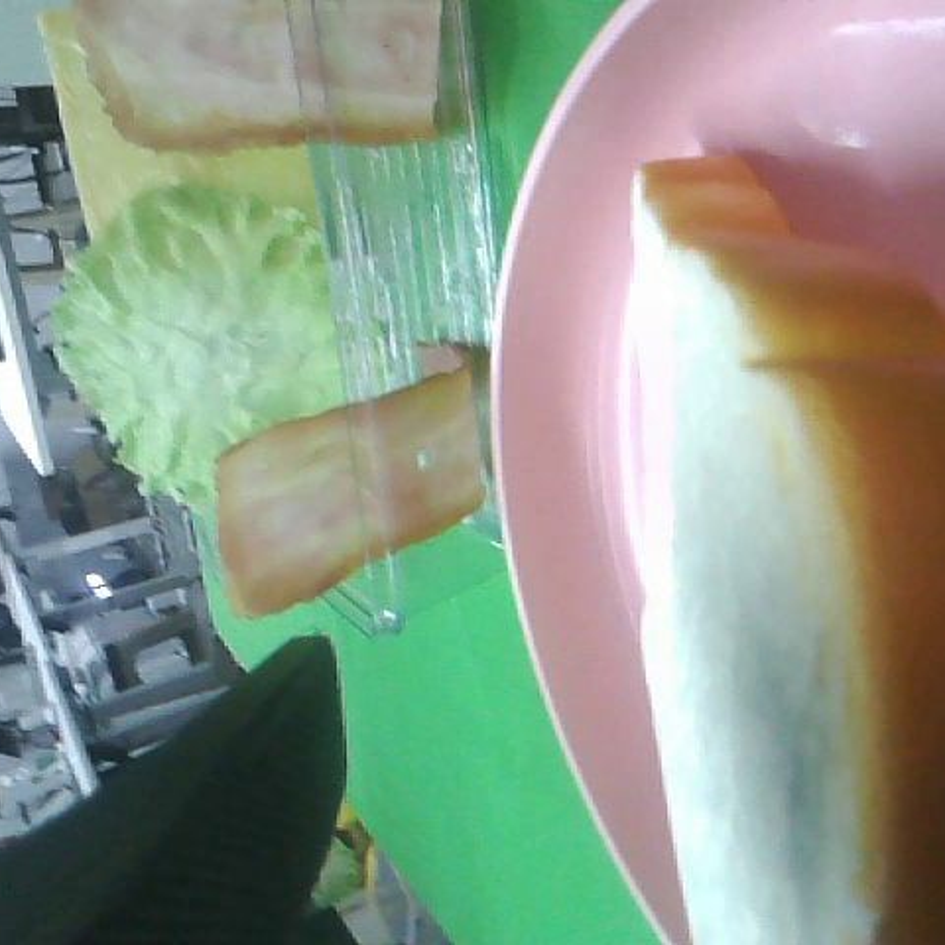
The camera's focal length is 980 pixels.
**Question:** Give the up/down error between the gripper's forward axis and the plate at (599, 392), measured in the wrist camera view. Use m.
**Answer:** up by 0.002

**Question:** Camera-to-plate at (599, 392) range? Use m.
**Answer:** 0.222

